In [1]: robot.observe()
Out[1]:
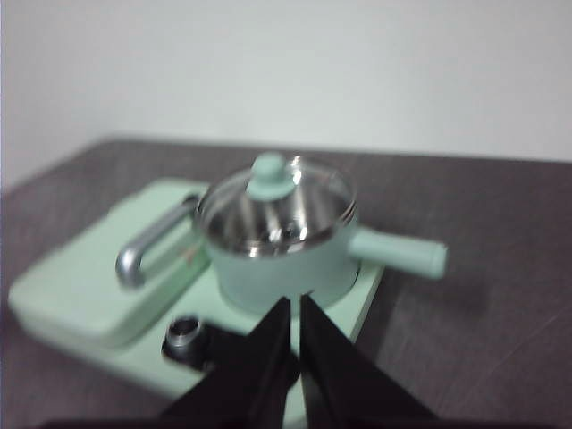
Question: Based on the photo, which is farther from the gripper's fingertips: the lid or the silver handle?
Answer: the silver handle

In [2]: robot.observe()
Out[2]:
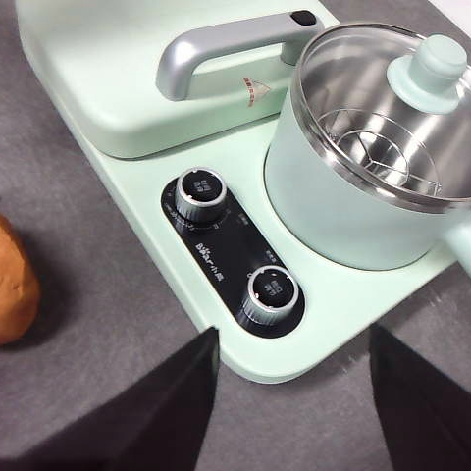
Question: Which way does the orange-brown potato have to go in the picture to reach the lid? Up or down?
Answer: up

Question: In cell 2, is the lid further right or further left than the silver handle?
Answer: right

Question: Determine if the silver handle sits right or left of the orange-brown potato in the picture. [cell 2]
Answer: right

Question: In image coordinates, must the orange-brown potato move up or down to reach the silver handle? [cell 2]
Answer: up

